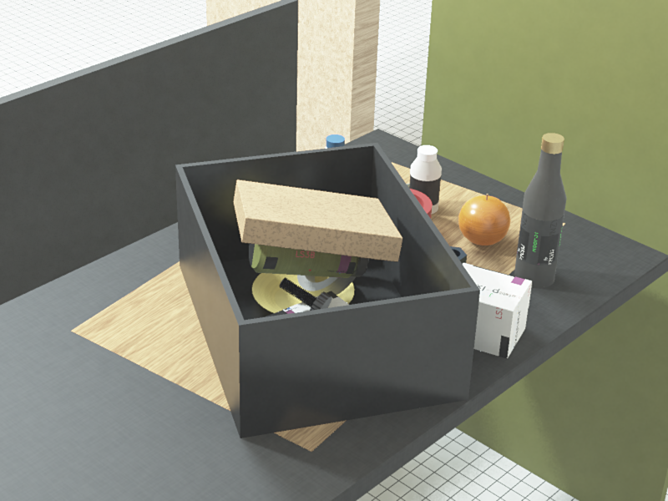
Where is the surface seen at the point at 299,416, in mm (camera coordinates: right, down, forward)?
(-43, 204, 1548)

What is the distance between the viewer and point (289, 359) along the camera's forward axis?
1.496 meters

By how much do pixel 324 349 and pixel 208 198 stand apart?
396 millimetres

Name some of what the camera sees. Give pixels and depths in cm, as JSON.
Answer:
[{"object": "bolt", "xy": [306, 296], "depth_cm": 161.6}]

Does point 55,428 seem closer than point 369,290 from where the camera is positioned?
Yes

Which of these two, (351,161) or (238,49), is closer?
(351,161)

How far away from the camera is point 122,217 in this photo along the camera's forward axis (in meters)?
2.184

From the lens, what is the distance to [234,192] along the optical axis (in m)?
1.813

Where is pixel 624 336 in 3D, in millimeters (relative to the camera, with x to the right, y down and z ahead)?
(517, 153, 2241)

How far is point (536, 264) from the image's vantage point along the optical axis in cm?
181.9

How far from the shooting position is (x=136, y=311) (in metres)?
1.761

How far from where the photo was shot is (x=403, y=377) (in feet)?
5.129

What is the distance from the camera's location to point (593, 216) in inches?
86.16

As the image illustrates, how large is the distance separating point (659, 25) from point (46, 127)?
0.973 metres

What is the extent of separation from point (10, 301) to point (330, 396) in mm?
516

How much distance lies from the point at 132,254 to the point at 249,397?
1.511 ft

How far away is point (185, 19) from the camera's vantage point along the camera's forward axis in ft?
14.879

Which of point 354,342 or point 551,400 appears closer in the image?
point 354,342
